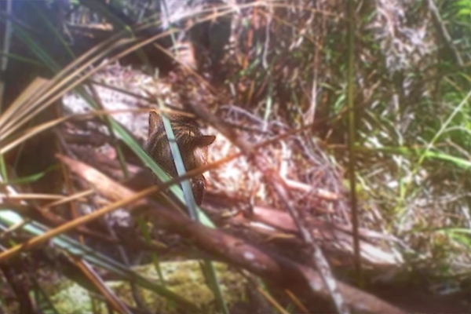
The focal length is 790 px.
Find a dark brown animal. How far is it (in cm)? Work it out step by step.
Pixel: (185, 147)
Edges: (152, 111), (205, 188)
Size in pixels = √((205 - 152)² + (188 - 111)²) = 93 px
Actual size ≈ 17.0 cm
Distance from the camera = focal length × actual size / size in pixels = 790 × 17.0 / 93 = 144.4 cm
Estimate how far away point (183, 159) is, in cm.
147.7
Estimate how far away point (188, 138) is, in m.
1.450
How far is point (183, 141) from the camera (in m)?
1.454
